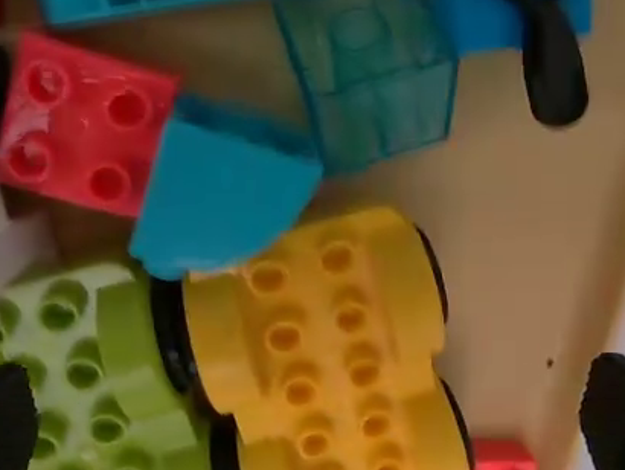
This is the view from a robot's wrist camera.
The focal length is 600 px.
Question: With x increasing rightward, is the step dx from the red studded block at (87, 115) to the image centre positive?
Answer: yes

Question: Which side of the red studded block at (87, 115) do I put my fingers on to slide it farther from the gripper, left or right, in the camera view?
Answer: right

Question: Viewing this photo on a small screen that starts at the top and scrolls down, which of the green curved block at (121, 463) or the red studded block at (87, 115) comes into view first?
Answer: the red studded block

